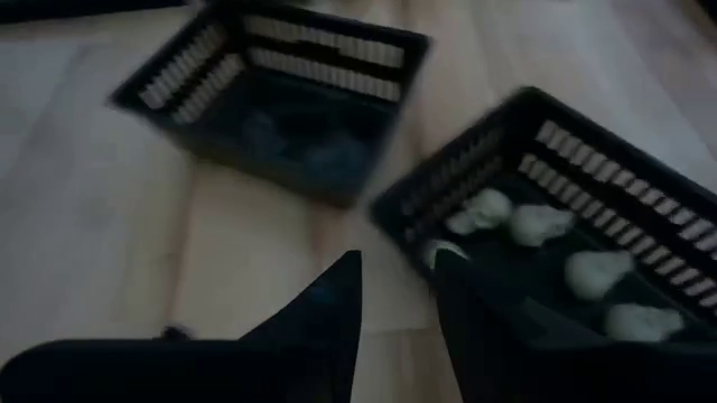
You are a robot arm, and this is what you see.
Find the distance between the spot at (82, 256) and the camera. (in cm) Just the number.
21.4
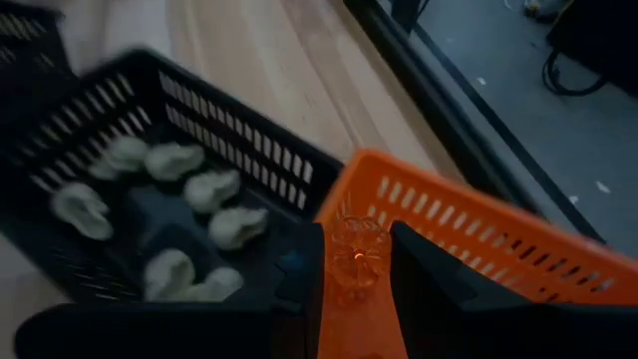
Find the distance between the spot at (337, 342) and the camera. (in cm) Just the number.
16.7
